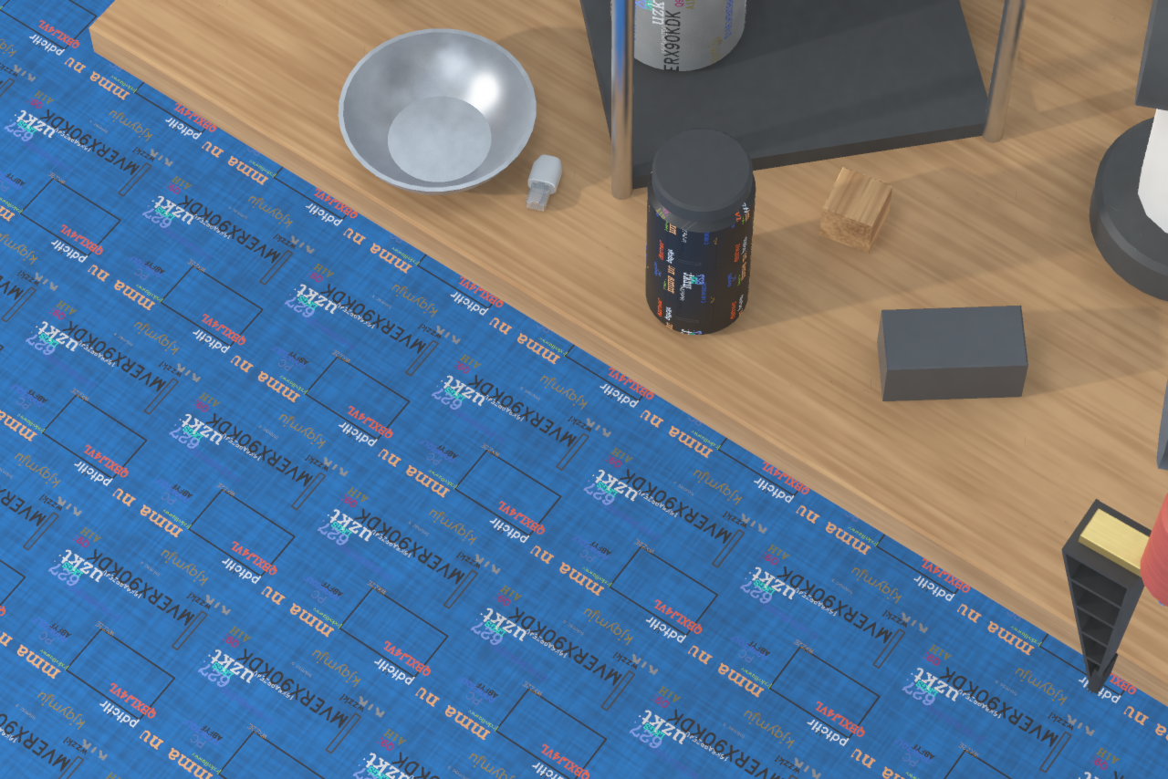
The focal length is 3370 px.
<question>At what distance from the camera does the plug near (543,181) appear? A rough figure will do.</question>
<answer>2.1 m</answer>
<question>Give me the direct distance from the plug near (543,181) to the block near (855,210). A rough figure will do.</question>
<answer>0.2 m</answer>
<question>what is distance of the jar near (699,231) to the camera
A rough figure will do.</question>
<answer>1.9 m</answer>
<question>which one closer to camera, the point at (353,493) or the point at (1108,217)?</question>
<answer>the point at (1108,217)</answer>
